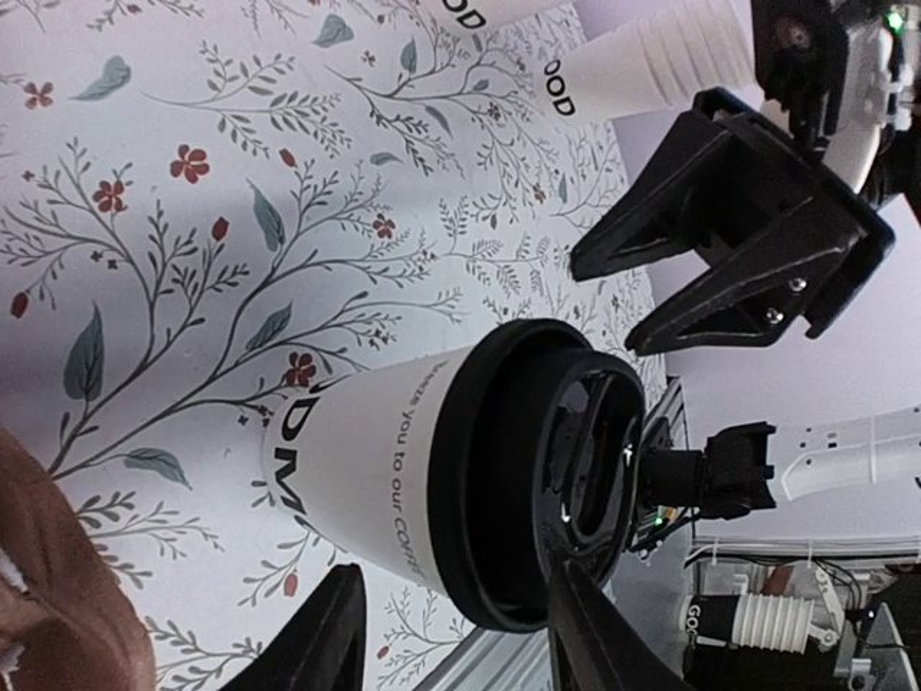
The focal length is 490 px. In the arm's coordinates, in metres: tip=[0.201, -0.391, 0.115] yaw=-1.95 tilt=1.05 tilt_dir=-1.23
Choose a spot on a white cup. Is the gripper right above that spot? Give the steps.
White cup: at (462, 17)
Spot straight below the gripper: (221, 508)
Error right in the picture ~ 0.119 m
Error up in the picture ~ 0.300 m
Picture right, in the arm's axes = (cos(yaw), sin(yaw)) = (cos(-1.95), sin(-1.95)) = (-0.370, -0.929)
Picture up, in the arm's axes = (-sin(yaw), cos(yaw)) = (0.929, -0.370)
Move = error right * picture right + error up * picture up = 0.119 * (-0.370, -0.929) + 0.300 * (0.929, -0.370) = (0.235, -0.222) m
Goal = tip + move = (0.201, -0.391) + (0.235, -0.222) = (0.436, -0.613) m
Distance to move = sqrt(0.235**2 + (-0.222)**2) = 0.323 m
Lined up (within 0.02 m)? 0.323 >= 0.02, so no
